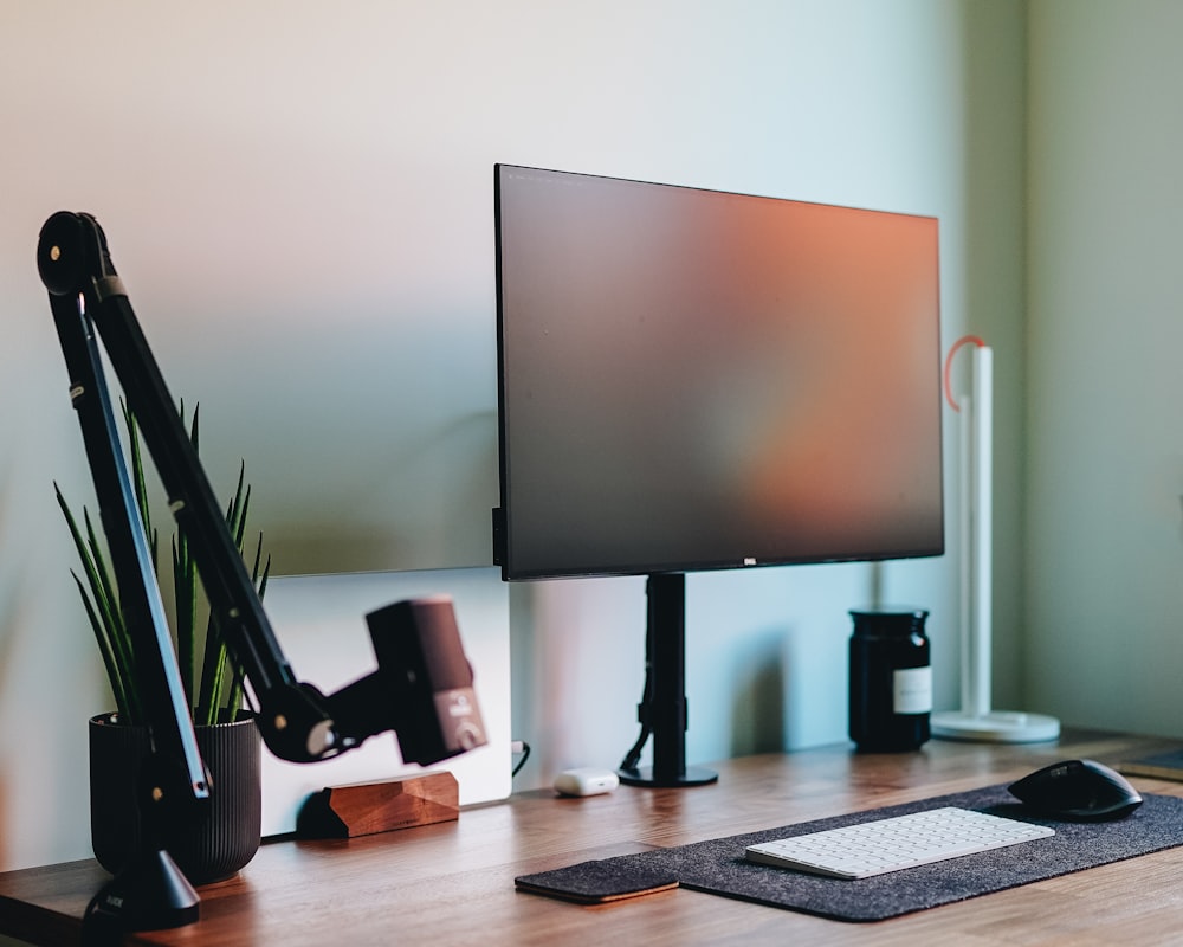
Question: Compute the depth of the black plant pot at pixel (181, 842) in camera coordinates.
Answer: 1.771 m

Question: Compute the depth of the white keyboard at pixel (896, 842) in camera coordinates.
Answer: 1.884 m

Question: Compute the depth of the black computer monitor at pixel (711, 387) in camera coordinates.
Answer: 2.114 m

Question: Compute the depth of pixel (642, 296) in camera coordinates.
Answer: 2.063 m

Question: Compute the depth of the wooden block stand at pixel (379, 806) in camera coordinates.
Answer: 1.995 m

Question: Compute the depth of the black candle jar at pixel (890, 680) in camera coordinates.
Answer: 2.369 m

